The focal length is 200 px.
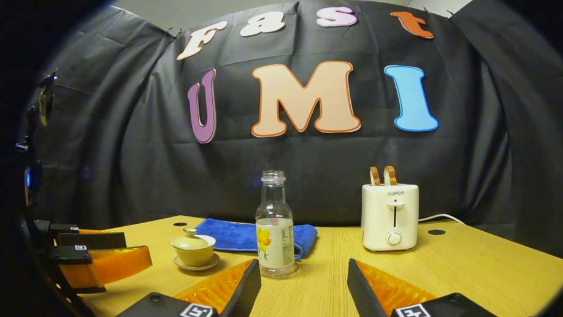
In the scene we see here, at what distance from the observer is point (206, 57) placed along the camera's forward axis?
0.796 m

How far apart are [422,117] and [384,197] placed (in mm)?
397

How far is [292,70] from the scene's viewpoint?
0.658 metres

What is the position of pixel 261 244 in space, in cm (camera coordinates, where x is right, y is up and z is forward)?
(-3.7, -15.8, 28.8)

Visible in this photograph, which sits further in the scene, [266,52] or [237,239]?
[266,52]

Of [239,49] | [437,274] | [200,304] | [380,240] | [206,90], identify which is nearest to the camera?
[200,304]

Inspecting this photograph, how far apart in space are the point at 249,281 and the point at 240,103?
70.0 centimetres

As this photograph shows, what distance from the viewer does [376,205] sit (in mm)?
362

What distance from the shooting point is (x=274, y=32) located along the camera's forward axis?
2.335 ft

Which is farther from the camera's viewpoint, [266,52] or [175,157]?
[175,157]

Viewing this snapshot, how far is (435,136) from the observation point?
498 millimetres

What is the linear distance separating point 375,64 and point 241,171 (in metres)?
0.670

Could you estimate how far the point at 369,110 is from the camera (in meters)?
0.577

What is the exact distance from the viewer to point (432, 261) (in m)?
0.246

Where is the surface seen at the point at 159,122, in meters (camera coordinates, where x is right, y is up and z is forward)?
(-0.643, 0.225, 0.866)

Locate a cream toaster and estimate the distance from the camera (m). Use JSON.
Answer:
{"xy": [390, 217], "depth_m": 0.340}

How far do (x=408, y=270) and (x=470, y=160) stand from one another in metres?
0.532

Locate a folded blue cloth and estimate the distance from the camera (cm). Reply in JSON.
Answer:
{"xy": [234, 235], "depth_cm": 45.5}

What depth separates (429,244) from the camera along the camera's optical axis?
0.332 meters
